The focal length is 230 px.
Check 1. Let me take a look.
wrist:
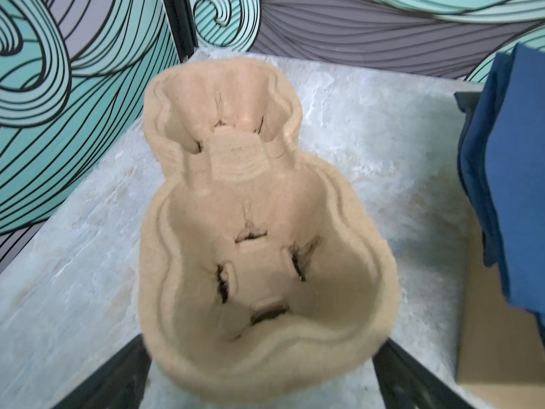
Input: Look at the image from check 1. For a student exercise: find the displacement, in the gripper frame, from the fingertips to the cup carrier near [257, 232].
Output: 1 mm to the left, then 13 mm up, then 61 mm forward
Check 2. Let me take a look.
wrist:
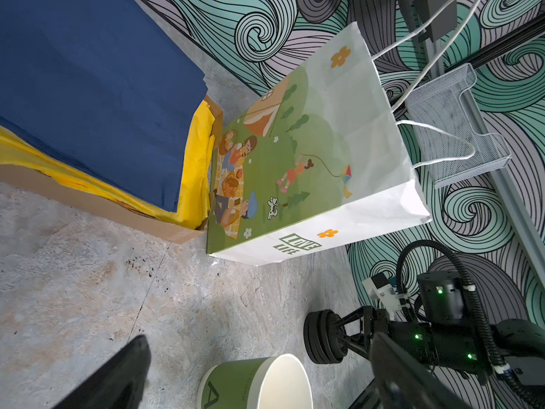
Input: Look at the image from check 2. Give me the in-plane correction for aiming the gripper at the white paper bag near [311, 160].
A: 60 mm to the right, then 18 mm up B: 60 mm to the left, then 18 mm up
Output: A
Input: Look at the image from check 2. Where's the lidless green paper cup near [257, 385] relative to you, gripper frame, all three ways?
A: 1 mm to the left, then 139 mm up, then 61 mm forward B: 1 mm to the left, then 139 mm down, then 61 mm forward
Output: B
